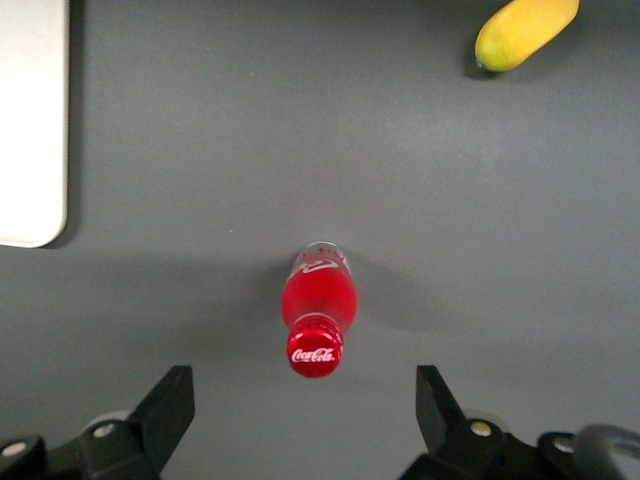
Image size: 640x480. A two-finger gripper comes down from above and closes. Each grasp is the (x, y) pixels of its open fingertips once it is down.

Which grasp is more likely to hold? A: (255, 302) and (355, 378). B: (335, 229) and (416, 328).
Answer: A

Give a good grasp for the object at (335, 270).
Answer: [[270, 314], [364, 319]]

